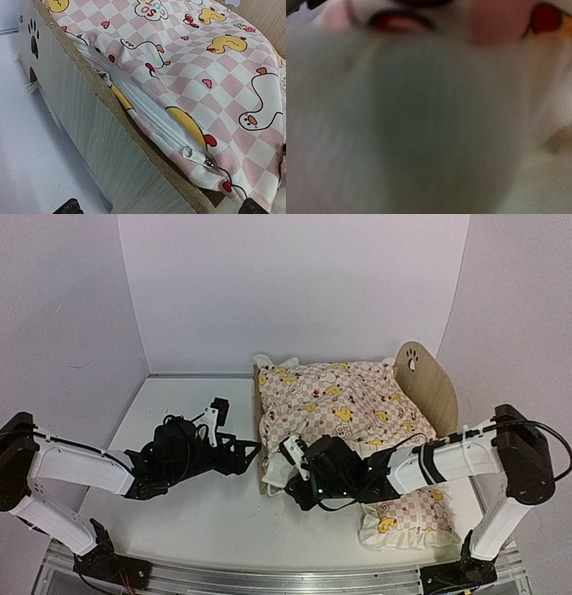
- Euclidean distance, fingertips → the footboard at [94, 138]? No need to be exact.
- 98 mm.
